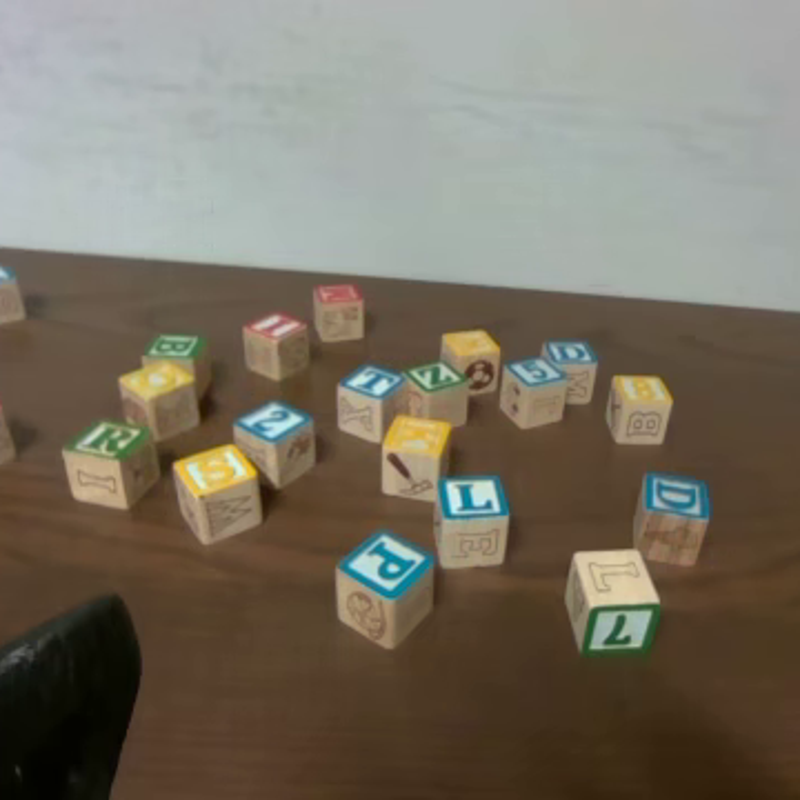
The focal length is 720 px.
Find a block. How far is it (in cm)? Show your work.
Position in the image: (390, 567)
Opposite edges: (350, 625), (420, 550)
Apparent span = √((420 - 350)² + (625 - 550)²) = 103 px
True span ≈ 4.2 cm
Depth = focal length × true span / apparent span = 720 × 4.2 / 103 = 29.4 cm
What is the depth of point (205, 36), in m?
0.52
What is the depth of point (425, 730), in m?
0.26
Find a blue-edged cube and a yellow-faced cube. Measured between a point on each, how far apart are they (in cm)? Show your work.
Blue-edged cube: pixel (472, 510), depth ≈ 32.1 cm
Yellow-faced cube: pixel (216, 476), depth ≈ 33.0 cm
Difference across the image ≈ 11.8 cm
Depth difference = 33.0 - 32.1 = 0.9 cm
Straight-line distance = √(difference across the image² + depth difference²) = √(11.8² + 0.9²) = 11.8 cm
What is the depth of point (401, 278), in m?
0.62
